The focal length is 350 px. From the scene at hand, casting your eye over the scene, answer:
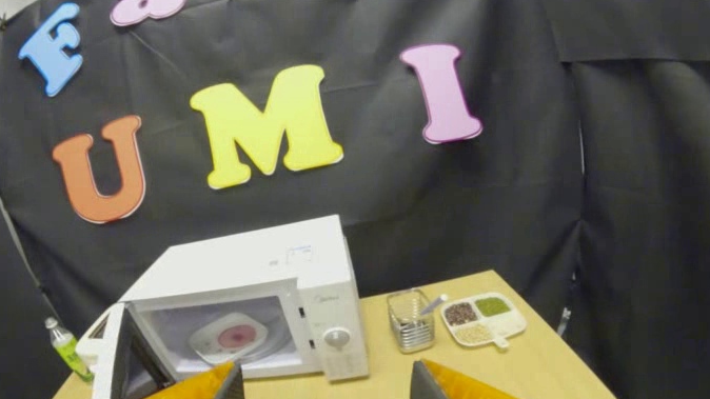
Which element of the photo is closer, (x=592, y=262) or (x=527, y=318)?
(x=527, y=318)

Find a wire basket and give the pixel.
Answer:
[412, 321]

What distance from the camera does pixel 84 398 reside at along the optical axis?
0.450m

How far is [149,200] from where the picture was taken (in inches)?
30.83

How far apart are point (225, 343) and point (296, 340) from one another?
0.636ft

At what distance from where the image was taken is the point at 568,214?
89.3 centimetres

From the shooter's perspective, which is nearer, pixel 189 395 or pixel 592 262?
pixel 189 395

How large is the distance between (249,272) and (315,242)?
14.7cm

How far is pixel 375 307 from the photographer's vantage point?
2.512 feet

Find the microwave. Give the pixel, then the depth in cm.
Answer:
[279,266], 52.4 cm

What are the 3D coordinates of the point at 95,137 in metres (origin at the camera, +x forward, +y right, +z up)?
(0.710, -0.705, 0.226)

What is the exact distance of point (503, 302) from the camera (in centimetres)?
67.0

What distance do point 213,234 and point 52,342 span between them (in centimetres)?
54.9

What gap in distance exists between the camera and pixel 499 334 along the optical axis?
1.862ft

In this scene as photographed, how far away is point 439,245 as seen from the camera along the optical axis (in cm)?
92.1

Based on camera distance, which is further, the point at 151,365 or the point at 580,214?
the point at 580,214

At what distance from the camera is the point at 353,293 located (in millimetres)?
472

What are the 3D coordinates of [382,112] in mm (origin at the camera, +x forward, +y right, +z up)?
(831, 75, 255)

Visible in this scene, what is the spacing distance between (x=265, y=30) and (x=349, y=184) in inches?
20.50
